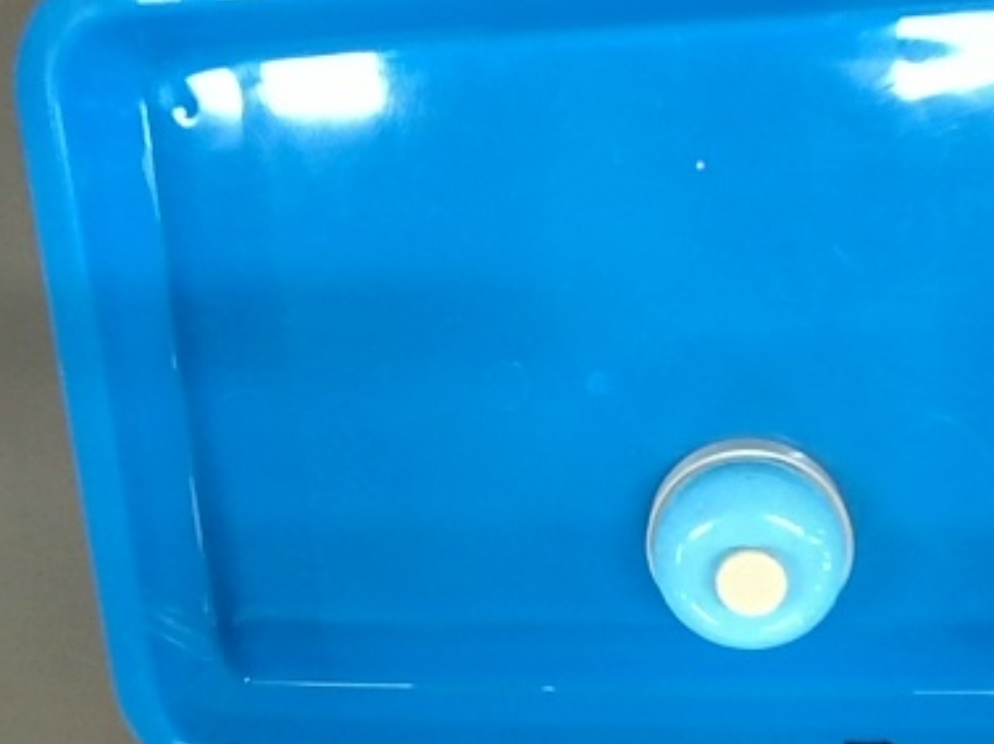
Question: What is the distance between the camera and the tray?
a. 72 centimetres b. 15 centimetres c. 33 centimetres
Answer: c

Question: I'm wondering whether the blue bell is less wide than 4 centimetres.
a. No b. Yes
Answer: a

